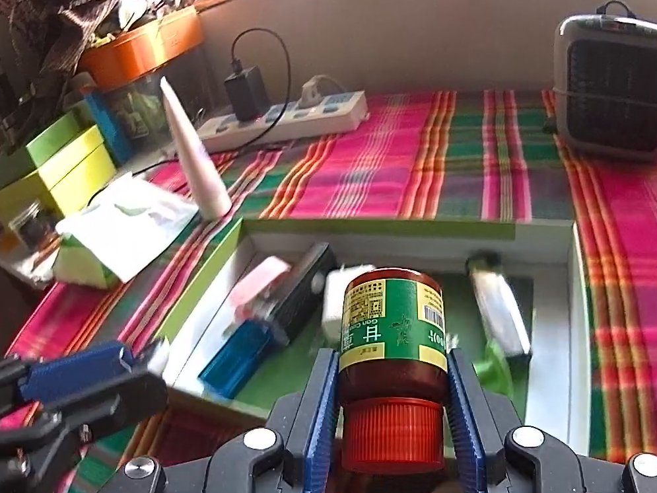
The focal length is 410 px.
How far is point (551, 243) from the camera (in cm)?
24.1
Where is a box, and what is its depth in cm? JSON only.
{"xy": [539, 254], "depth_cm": 24.9}
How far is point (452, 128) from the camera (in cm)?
43.3
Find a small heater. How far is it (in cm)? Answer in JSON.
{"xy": [616, 67], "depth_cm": 28.2}
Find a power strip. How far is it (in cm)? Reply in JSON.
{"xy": [345, 112], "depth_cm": 46.0}
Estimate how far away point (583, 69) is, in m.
0.299
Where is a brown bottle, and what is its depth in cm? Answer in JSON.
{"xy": [392, 388], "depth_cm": 9.9}
